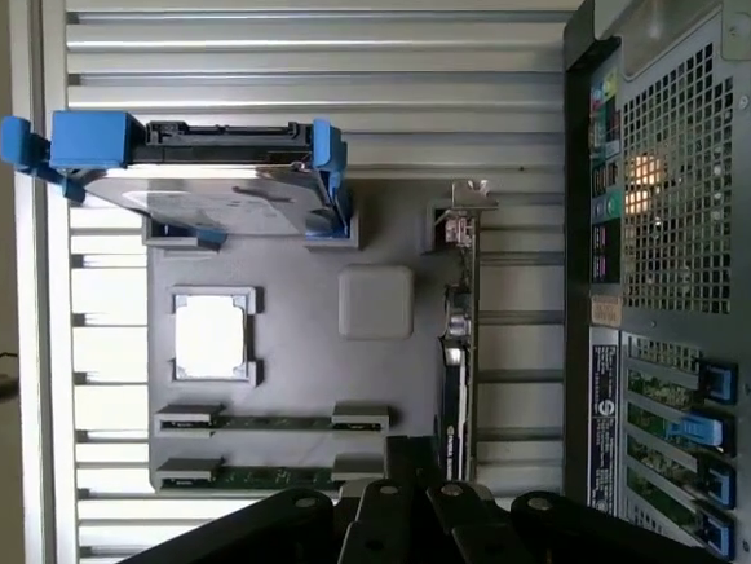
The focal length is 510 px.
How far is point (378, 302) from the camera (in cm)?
19.4
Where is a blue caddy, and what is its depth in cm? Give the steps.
Pixel: (88, 137)
Edges: (23, 172), (345, 185)
Size in the image = sqrt((345 - 23)**2 + (185 - 172)**2) = 322 px
Physical size ~ 11.9 cm
Depth = focal length * physical size / size in the image = 510 * 11.9 / 322 = 18.8 cm
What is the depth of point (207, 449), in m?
0.335
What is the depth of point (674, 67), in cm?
23.2
